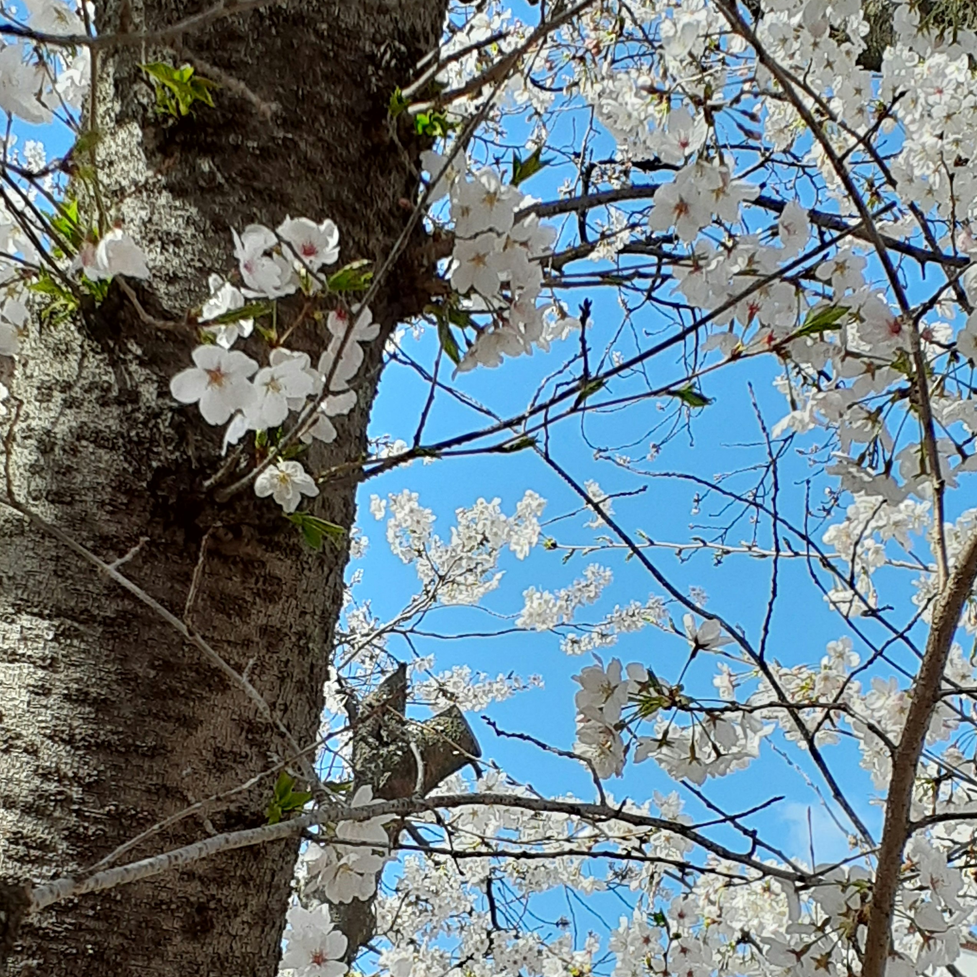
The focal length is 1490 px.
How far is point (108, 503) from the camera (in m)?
0.597
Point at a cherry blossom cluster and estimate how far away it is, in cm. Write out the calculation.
Location: (284, 365)
Edge pixels: (268, 494), (292, 216)
Apparent size = sqrt((292 - 268)**2 + (494 - 216)**2) = 279 px
Actual size ~ 11.0 cm
Depth = focal length * actual size / apparent size = 1490 * 11.0 / 279 = 58.7 cm
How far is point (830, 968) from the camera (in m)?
0.747
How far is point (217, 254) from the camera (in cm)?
63.7
